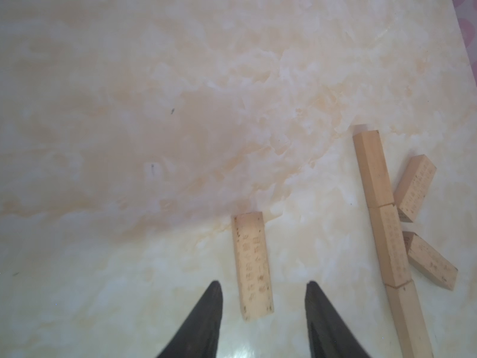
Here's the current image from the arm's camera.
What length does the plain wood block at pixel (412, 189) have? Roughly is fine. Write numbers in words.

three inches

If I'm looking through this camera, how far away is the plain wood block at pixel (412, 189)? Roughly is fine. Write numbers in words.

nine inches

